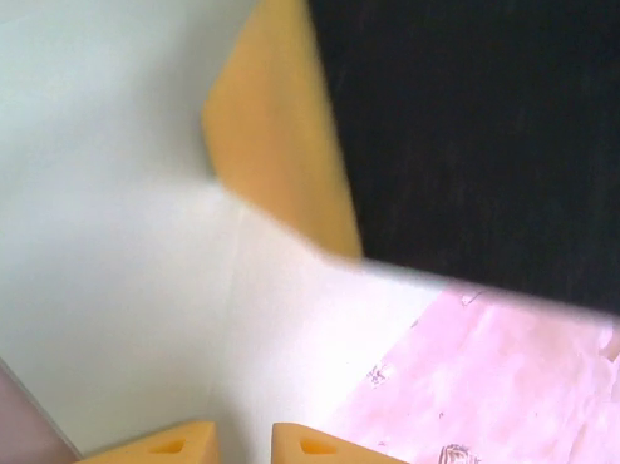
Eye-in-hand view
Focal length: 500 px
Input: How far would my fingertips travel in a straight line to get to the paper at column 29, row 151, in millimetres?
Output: That's about 64 millimetres.
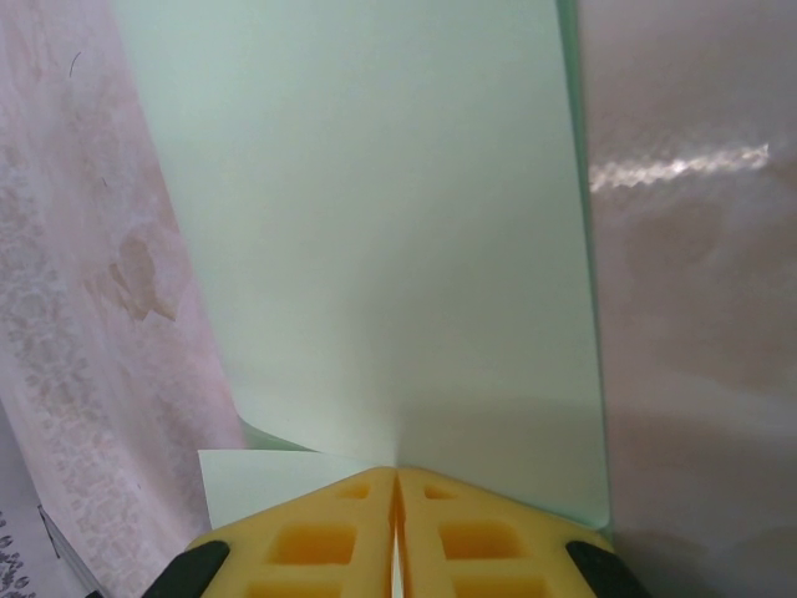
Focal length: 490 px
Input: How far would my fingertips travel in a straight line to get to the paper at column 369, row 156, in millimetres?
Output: That's about 61 millimetres.
